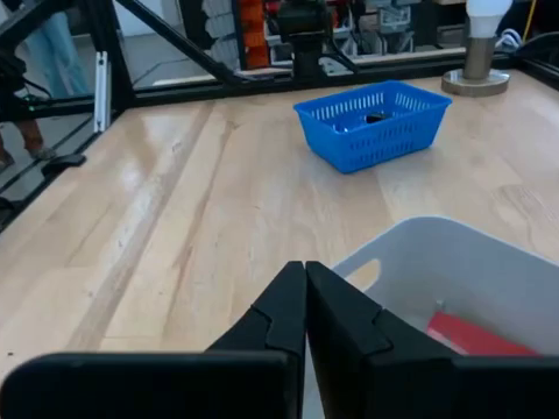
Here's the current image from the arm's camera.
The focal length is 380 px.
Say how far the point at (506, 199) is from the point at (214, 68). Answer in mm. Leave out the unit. 542
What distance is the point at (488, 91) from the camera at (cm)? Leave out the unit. 57.6
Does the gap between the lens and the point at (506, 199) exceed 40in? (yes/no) No.
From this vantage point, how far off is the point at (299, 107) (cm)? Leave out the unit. 47.0
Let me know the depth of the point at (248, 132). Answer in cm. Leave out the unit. 56.5
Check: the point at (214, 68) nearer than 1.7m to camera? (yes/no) Yes.
